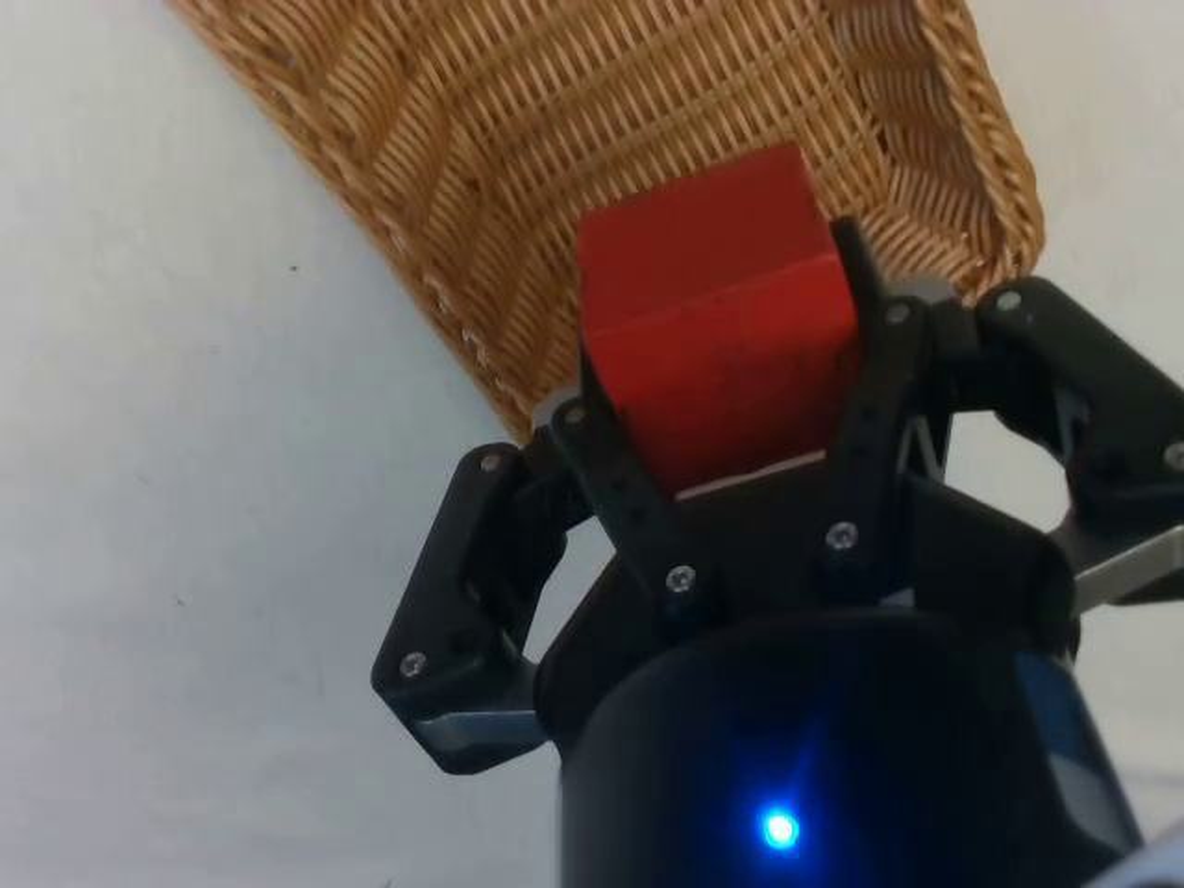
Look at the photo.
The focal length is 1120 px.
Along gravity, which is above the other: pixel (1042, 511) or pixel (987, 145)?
pixel (987, 145)

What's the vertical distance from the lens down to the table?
~39.2 cm

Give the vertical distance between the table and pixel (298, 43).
~4.7 cm

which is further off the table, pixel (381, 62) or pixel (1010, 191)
pixel (1010, 191)

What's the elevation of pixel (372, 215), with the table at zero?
~5.8 cm

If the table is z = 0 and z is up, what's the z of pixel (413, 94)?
~1.7 cm

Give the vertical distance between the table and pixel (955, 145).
~5.1 cm

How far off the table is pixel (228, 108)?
~0.0 cm

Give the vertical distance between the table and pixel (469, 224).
~2.9 cm

